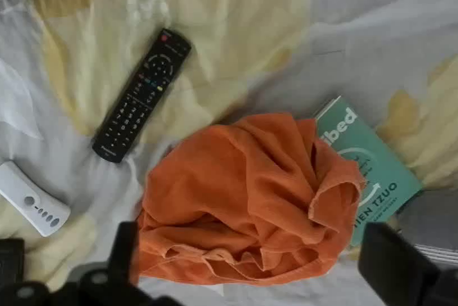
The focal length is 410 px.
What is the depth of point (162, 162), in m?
0.639
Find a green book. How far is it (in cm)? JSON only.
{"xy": [344, 131], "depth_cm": 66.2}
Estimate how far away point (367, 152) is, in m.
0.679
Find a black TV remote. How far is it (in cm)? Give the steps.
Position in the image: (155, 73)
Endpoints: (102, 157), (180, 34)
Size in the image = √((180 - 102)² + (157 - 34)²) = 146 px
True size ≈ 21.4 cm
Distance = focal length · true size / size in the image = 410 · 21.4 / 146 = 60.1 cm
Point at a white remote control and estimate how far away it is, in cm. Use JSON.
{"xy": [40, 207], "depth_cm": 64.2}
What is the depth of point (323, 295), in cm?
79.2
